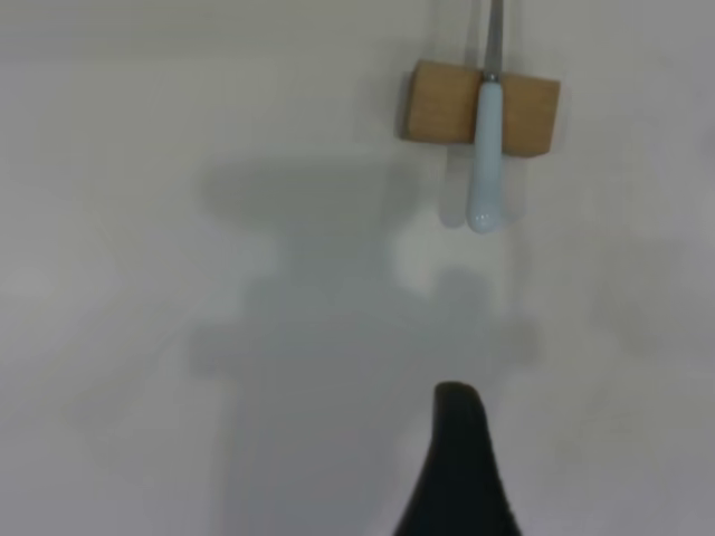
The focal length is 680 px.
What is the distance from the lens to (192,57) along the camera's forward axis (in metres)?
0.314

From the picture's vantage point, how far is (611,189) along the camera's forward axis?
12.73 inches

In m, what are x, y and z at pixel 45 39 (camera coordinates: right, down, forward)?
(-0.144, -0.107, 0.312)

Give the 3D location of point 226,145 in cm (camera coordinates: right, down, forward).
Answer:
(-6.4, -6.0, 31.6)

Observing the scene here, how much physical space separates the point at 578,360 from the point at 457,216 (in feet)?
0.293

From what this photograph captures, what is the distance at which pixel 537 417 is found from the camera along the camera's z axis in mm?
327

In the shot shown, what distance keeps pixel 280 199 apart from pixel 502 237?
0.105 m

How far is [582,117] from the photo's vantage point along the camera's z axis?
12.67 inches

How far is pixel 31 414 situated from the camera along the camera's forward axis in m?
0.317

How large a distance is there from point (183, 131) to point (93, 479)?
166 millimetres

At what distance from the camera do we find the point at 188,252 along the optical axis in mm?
317

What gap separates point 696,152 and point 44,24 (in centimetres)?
30.5

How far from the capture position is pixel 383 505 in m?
0.326

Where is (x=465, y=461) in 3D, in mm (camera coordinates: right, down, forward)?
(14, 27, 98)

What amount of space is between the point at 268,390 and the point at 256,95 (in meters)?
0.137

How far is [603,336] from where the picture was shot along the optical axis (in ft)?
1.070

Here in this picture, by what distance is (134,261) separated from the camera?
316 mm

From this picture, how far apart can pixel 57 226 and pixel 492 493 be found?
0.277 m
